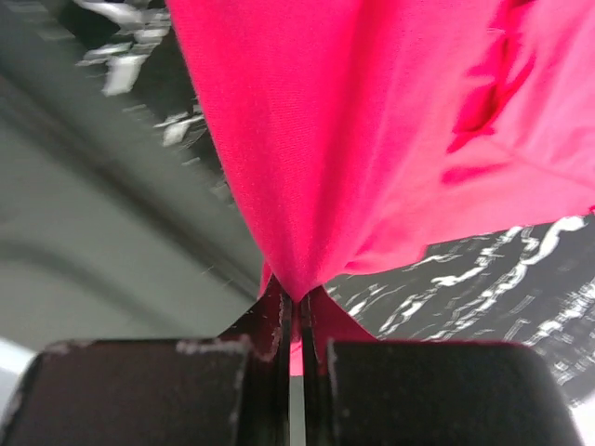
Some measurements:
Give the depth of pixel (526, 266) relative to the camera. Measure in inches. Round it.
It's about 13 in away.
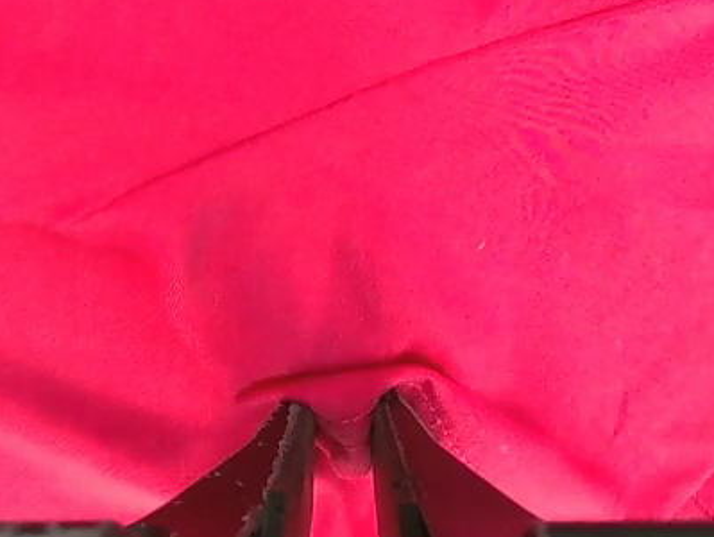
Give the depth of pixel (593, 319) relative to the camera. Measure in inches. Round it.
It's about 6 in away.
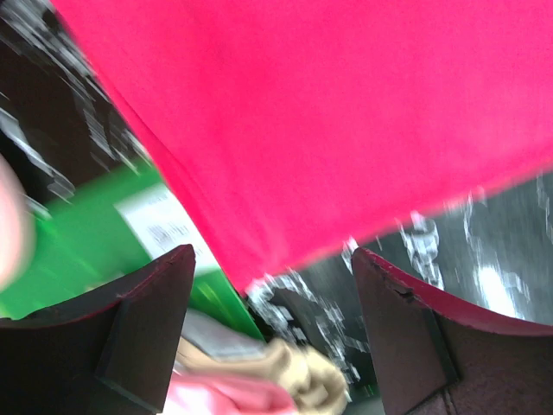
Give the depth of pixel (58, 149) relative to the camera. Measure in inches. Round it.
It's about 10 in away.
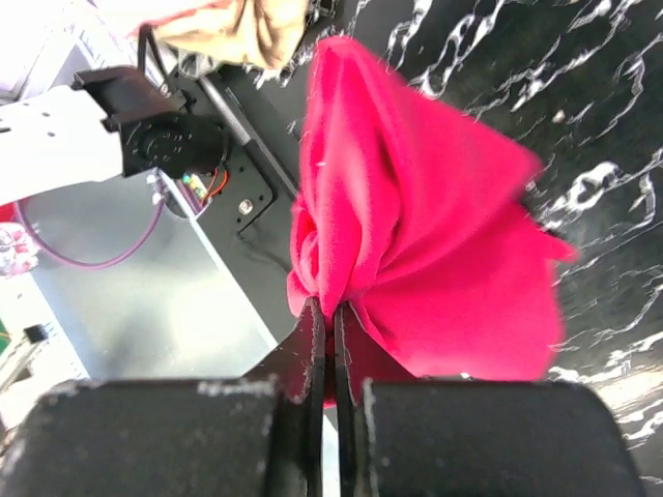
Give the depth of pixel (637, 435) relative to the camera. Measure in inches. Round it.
It's about 13 in away.
